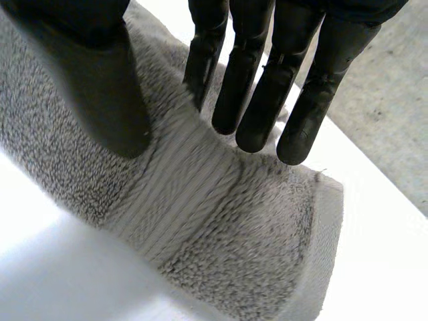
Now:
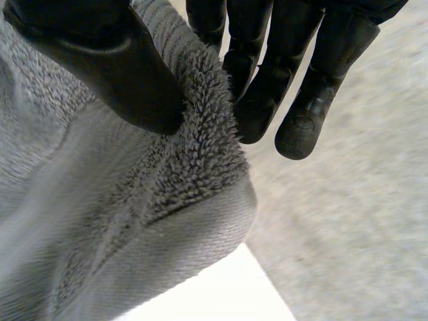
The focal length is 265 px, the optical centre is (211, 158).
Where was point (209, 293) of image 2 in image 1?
[376, 224]
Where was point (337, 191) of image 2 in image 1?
out of view
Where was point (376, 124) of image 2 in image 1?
out of view
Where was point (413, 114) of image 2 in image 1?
out of view
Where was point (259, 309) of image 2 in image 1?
out of view
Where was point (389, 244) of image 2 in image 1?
out of view
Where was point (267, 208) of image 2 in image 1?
[416, 119]
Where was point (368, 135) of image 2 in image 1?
out of view
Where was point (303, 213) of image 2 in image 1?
out of view
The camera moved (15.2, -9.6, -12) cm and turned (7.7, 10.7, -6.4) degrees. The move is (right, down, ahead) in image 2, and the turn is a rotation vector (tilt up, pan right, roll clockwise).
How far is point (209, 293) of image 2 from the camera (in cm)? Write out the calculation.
In image 1: (376, 224)
Lens distortion: small
Without the rotation = (376, 224) rotated by (-7.7, -10.7, 6.4) degrees = (310, 270)
Disparity in x = 310 - 209 = 101 px
Pixels from centre = 310 - 211 = 99 px
Depth = (focal length * move right - pixels from centre * move ahead) / disparity = (265 * 15.2 - 99 * (-12)) / 101 = (4028 - (-1188)) / 101 = 5216 / 101 = 51.6 cm
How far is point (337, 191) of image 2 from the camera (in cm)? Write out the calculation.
In image 1: out of view, so can't triangulate
Estimated depth ~ 61.2 cm
